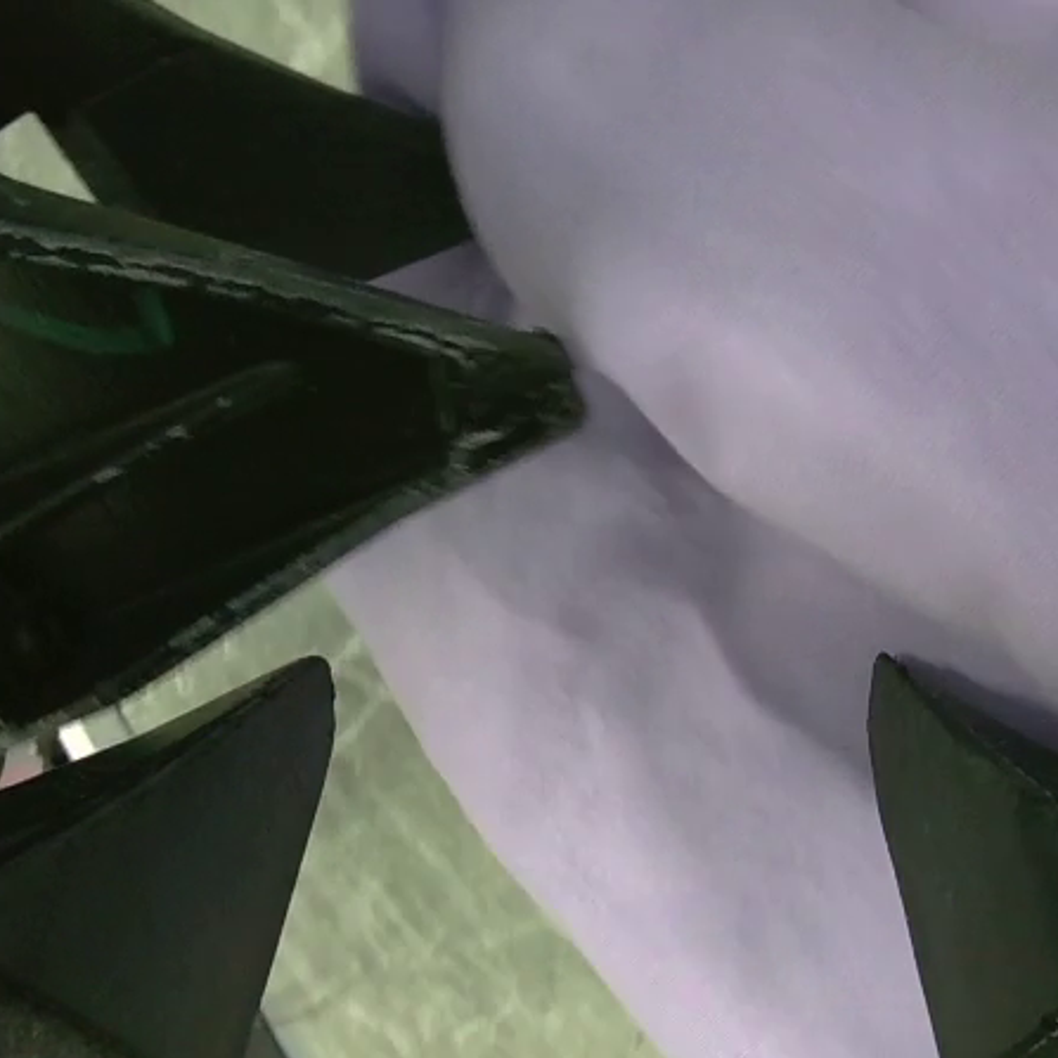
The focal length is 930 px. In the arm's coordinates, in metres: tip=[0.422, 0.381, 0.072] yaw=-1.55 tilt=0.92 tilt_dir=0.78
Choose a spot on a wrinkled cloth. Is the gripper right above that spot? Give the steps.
Wrinkled cloth: pixel (959, 306)
Going straight down, the gripper lands at: (707, 635)
Gap right in the picture ≈ 0.046 m
Gap up in the picture ≈ 0.058 m
Picture right, in the arm's axes = (cos(yaw), sin(yaw)) = (cos(-1.55), sin(-1.55)) = (0.021, -1.000)
Picture up, in the arm's axes = (-sin(yaw), cos(yaw)) = (1.000, 0.021)
Move = gap right × picture right + gap up × picture up = 0.046 × (0.021, -1.000) + 0.058 × (1.000, 0.021) = (0.059, -0.045) m
New position = tip + move = (0.422, 0.381) + (0.059, -0.045) = (0.481, 0.336) m
Length of the move = √(0.059² + (-0.045)²) = 0.074 m
Lined up (within 0.02 m)? 0.074 ≥ 0.02, so no
